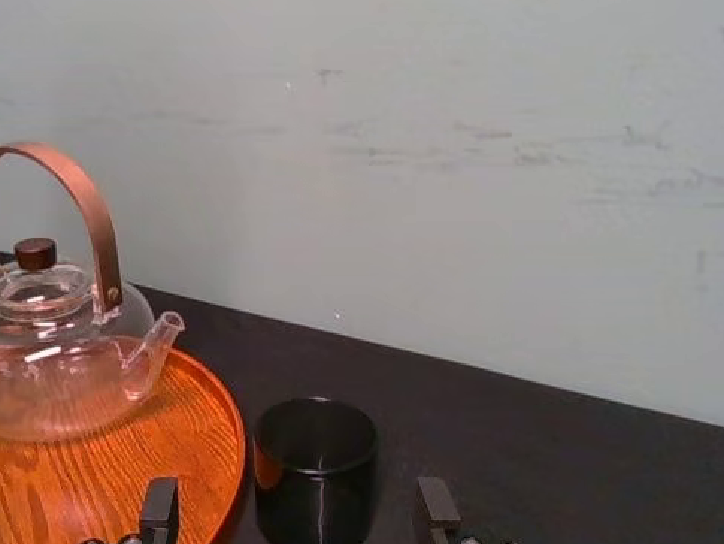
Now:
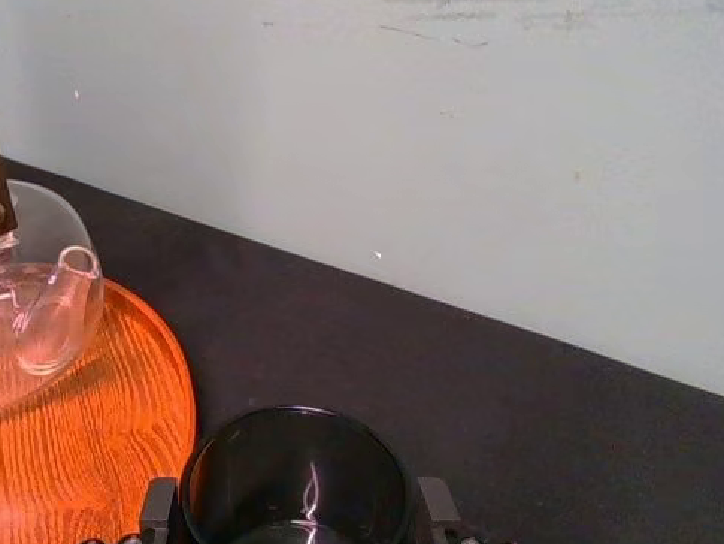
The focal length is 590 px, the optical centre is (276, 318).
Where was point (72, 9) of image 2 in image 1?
[100, 151]
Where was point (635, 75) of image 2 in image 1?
[485, 197]
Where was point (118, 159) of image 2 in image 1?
[133, 257]
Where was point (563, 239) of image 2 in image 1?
[459, 296]
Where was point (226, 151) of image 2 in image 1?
[223, 249]
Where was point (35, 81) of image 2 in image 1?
[61, 200]
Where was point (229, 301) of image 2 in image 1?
[238, 352]
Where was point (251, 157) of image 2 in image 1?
[243, 252]
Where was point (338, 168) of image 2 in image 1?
[307, 257]
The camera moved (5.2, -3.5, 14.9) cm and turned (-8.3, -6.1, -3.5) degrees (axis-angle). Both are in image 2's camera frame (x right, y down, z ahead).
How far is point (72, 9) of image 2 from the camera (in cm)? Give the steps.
Same point in image 1: (100, 151)
Lens distortion: small
Without the rotation = (100, 151) rotated by (8.3, 6.1, 3.5) degrees = (172, 51)
Shift in x = 172 − 72 = 100 px
Pixels from centre = 172 − 276 = -104 px
Depth = (focal length × move right − pixels from centre × move ahead) / shift = (590 × 5.2 − (-104) × 14.9) / 100 = (3068 − (-1549.6)) / 100 = 4617.6 / 100 = 46.2 cm
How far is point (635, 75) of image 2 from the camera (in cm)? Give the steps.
Same point in image 1: (485, 197)
Lens distortion: small
Without the rotation = (485, 197) rotated by (8.3, 6.1, 3.5) degrees = (580, 113)
Shift in x = 580 − 635 = -55 px
Pixels from centre = 580 − 276 = 304 px
Depth = (focal length × move right − pixels from centre × move ahead) / shift = (590 × 5.2 − 304 × 14.9) / (-55) = (3068 − 4529.6) / (-55) = -1461.6 / (-55) = 26.6 cm
